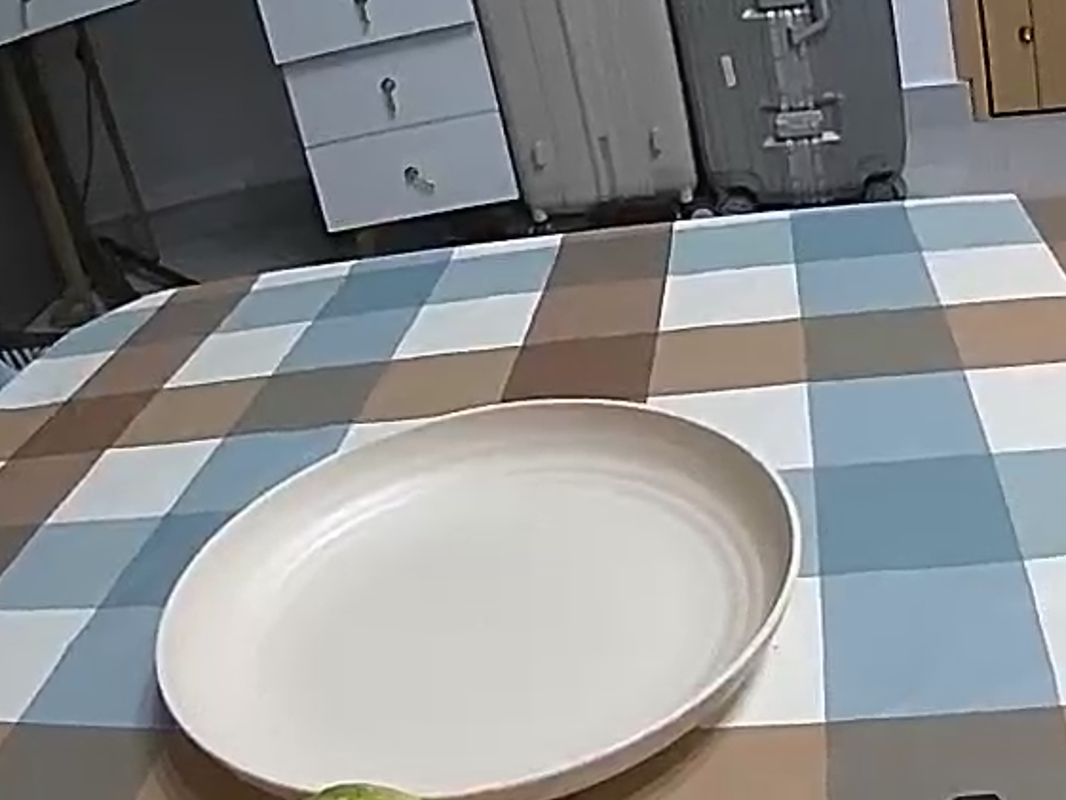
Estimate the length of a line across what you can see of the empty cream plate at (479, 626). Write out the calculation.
Actual size ≈ 19.6 cm
Edges: (158, 685), (798, 542)
Size in the image = √((798 − 158)² + (685 − 542)²) = 656 px
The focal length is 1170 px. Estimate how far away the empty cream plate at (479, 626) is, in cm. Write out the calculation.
Depth = focal length × actual size / size in the image = 1170 × 19.6 / 656 = 35.0 cm
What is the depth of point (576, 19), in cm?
182.7
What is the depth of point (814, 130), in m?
1.829
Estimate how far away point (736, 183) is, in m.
1.913
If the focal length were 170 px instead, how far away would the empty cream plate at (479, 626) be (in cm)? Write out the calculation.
Depth = focal length × actual size / size in the image = 170 × 19.6 / 656 = 5.1 cm
